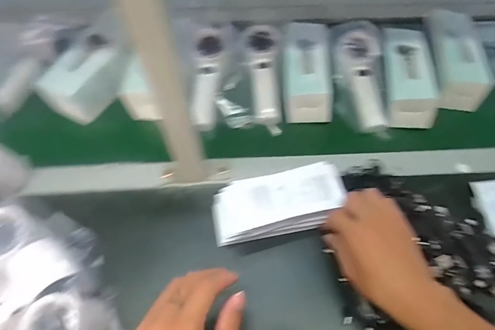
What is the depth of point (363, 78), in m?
0.516
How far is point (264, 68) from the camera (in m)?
0.509
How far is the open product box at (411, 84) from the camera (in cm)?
52.4
